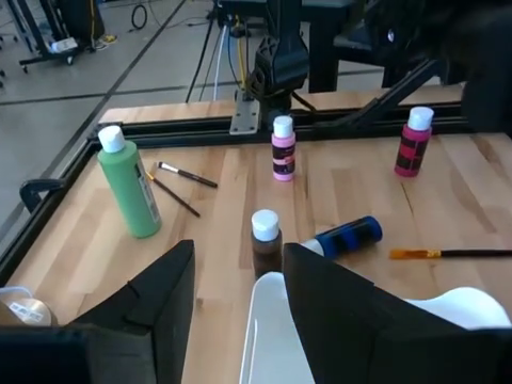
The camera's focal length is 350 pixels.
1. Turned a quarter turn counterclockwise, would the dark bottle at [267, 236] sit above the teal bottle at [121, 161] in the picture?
yes
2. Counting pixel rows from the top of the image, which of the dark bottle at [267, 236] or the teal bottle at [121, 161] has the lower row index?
the teal bottle
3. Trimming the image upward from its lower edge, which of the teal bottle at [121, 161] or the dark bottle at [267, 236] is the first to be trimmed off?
the dark bottle
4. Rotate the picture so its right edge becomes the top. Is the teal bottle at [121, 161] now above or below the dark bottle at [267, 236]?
below
